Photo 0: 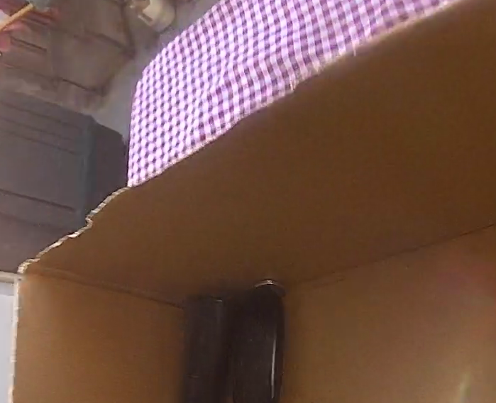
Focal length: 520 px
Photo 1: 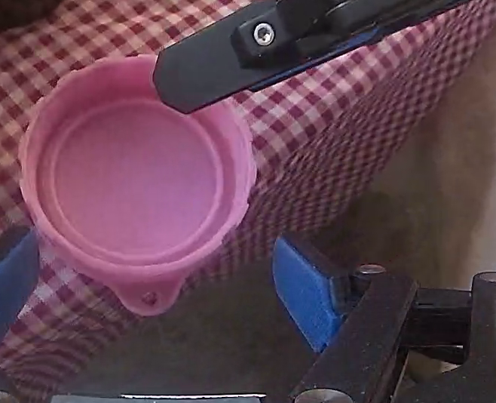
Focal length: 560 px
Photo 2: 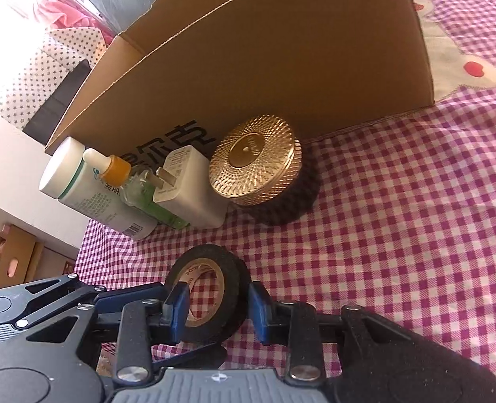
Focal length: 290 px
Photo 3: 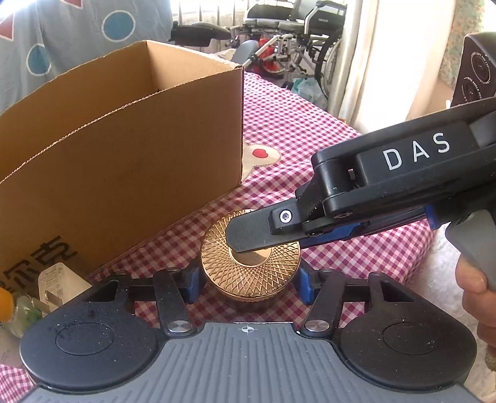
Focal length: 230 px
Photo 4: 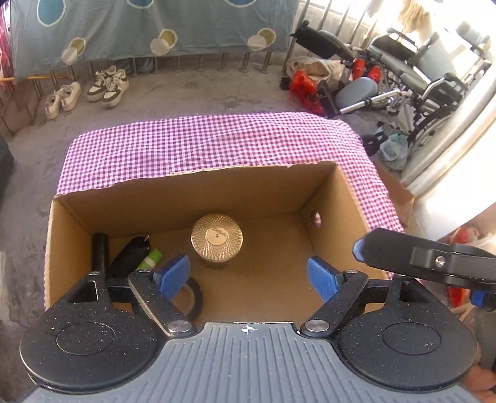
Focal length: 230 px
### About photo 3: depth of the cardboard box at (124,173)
It's 12.2 cm away.

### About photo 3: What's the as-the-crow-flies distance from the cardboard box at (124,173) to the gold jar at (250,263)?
They're about 8.8 cm apart.

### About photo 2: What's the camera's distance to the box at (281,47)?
I'd say 13.3 cm.

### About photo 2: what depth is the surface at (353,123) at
17.7 cm, roughly.

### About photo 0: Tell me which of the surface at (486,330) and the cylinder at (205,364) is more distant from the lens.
That would be the cylinder at (205,364).

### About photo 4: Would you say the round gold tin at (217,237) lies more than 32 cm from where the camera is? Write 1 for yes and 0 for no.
0

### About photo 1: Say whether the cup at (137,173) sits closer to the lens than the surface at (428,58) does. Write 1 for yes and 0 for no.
1

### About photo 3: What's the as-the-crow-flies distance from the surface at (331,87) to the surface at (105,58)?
Approximately 116.7 cm.

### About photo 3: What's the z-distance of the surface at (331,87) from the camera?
108.8 cm.

